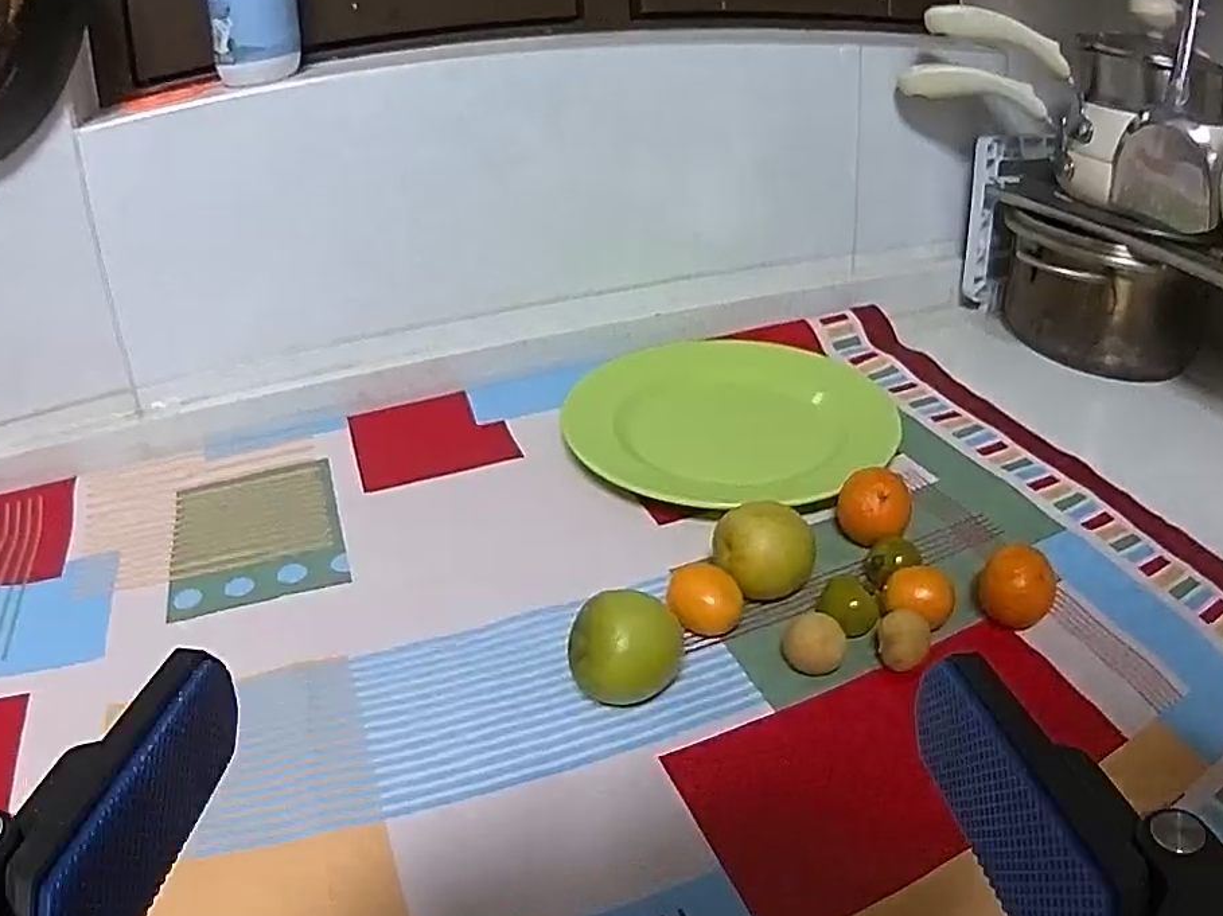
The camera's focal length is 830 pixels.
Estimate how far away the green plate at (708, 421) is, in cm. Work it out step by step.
Real size ≈ 22.1 cm
Edges: (561, 425), (900, 425)
Size in the image = 900 - 561 = 339 px
Depth = focal length * real size / size in the image = 830 * 22.1 / 339 = 54.1 cm
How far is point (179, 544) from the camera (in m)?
0.463
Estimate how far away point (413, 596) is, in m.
0.418
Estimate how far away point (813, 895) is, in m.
0.252
